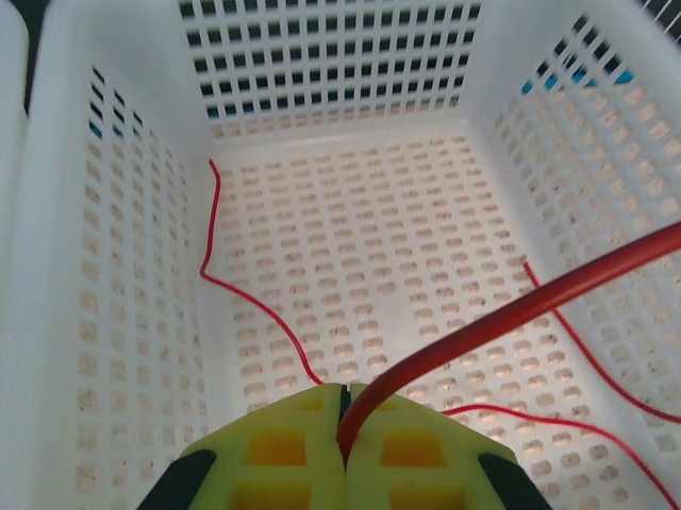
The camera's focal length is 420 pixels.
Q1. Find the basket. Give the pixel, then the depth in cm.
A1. [341, 64], 24.0 cm

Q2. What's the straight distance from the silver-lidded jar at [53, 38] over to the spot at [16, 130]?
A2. silver-lidded jar not found

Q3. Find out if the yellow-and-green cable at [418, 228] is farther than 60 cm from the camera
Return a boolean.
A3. not in this picture

